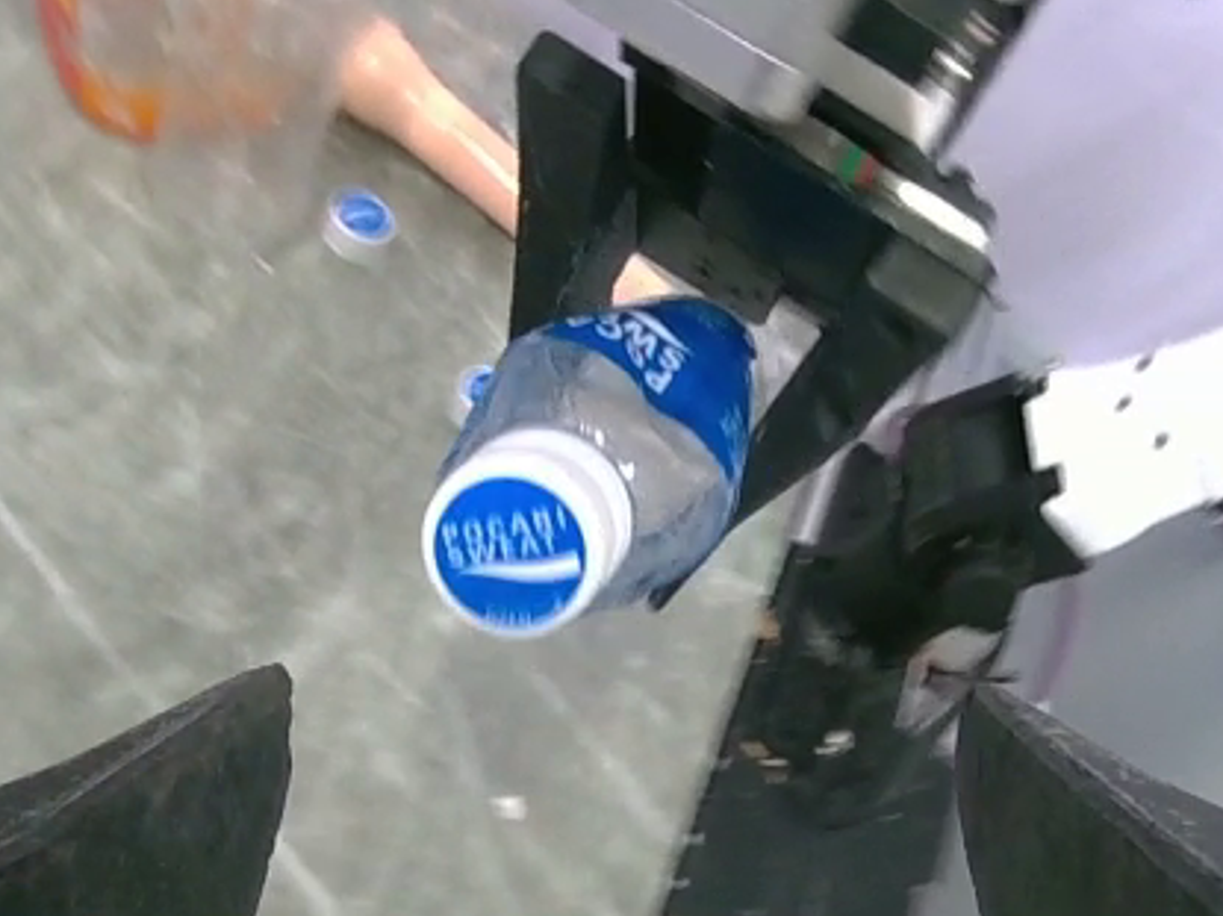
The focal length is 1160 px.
Q1. The bottle cap located at [531, 522] needs to end up where the blue-labelled bottle located at [596, 458] is; how far left/right, up/down and forward/back should it go by the camera's axes?
A1. Right: 0.009m, then up: 0.011m, then forward: 0.013m

Q2. Does the bottle cap located at [531, 522] have a width above 0.07m?
A: No B: Yes
A2. A

